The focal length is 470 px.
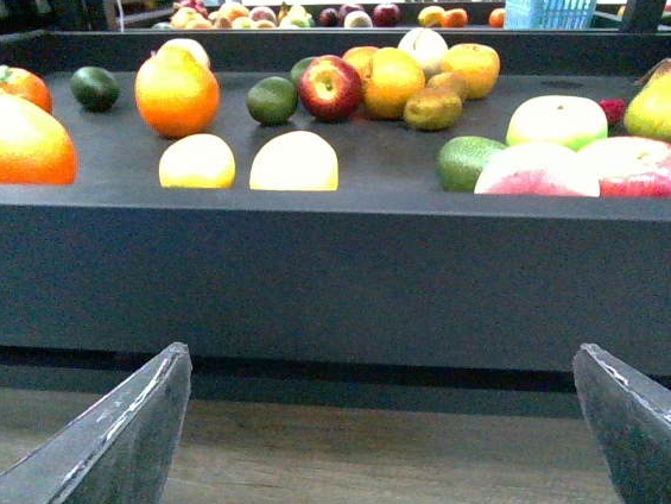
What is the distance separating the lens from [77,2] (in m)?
0.981

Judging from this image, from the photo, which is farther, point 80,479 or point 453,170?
point 453,170

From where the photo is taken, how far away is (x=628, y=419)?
81 mm

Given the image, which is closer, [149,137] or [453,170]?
[453,170]

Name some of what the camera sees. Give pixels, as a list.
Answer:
- shelf [316, 273]

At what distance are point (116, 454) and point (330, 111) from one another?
56.0cm

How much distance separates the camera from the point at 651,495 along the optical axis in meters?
0.077

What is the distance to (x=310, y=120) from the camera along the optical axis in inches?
24.40

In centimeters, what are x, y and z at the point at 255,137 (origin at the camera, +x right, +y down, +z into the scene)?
(-9.4, -13.5, 56.0)

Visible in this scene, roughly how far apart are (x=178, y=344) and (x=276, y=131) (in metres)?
0.509

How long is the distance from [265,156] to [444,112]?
0.940 ft

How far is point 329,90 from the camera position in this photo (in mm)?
581

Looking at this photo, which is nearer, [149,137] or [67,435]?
[67,435]

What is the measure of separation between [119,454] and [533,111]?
1.525 ft

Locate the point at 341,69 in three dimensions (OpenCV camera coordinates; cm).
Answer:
(0.7, -22.4, 58.0)

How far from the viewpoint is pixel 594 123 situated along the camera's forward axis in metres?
0.427

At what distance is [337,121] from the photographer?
61.4 cm

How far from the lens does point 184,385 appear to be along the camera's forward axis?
99 millimetres
